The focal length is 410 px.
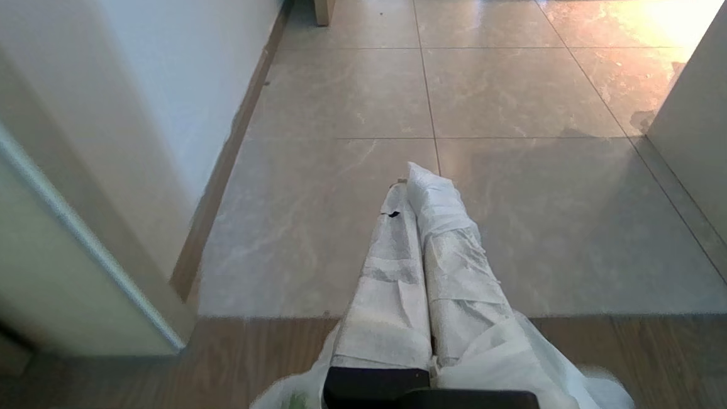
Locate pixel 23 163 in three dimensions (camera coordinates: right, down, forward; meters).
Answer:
(-0.388, -0.047, 0.477)

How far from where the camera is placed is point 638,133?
1267mm

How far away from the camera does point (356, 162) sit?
1.208 metres

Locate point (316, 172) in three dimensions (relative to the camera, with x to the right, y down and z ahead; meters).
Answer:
(-0.136, -0.091, 1.182)

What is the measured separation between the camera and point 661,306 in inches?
33.29

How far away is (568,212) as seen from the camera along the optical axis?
104.2 centimetres

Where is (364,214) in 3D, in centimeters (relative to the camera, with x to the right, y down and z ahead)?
(0.3, 2.5, 106.3)

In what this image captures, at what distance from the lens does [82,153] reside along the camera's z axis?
2.034 feet

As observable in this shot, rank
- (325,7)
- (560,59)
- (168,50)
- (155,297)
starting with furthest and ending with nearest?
(325,7) > (560,59) > (168,50) > (155,297)

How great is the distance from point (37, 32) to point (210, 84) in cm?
55.6

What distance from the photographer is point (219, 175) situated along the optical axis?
1.120 meters

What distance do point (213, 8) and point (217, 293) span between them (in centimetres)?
76.2

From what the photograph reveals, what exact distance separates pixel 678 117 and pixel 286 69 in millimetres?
1312

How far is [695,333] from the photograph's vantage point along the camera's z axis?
0.801 metres

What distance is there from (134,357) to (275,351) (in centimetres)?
28.0

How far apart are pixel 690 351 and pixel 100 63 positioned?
1198 mm

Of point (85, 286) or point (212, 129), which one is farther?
point (212, 129)

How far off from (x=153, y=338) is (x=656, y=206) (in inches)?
48.31

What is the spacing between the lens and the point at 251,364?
0.799m

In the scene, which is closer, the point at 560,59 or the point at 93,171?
the point at 93,171

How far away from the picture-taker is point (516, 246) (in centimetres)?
97.3

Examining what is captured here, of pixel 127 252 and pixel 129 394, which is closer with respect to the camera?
pixel 127 252

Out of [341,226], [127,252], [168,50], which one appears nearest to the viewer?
[127,252]
